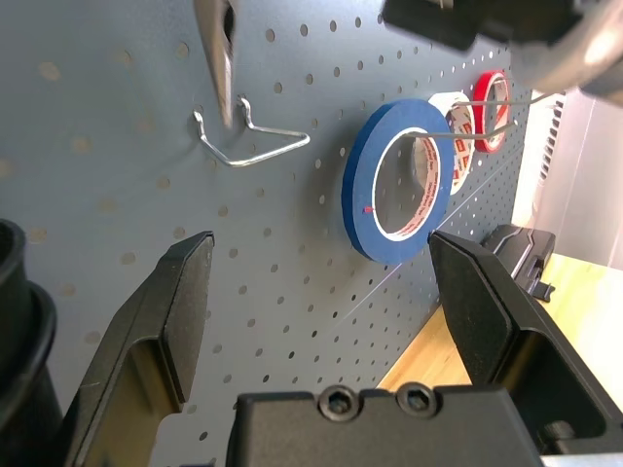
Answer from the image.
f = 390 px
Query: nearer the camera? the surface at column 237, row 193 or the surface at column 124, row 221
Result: surface at column 124, row 221
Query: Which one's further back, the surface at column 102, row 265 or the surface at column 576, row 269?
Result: surface at column 576, row 269
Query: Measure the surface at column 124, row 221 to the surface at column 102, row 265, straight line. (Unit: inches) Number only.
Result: 0.8
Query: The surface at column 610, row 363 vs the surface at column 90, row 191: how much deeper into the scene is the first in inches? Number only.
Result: 14.2
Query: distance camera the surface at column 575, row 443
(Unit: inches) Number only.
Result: 2.5
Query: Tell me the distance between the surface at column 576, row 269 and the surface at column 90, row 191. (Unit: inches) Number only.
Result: 31.6
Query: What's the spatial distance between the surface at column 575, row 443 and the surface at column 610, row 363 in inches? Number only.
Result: 23.2
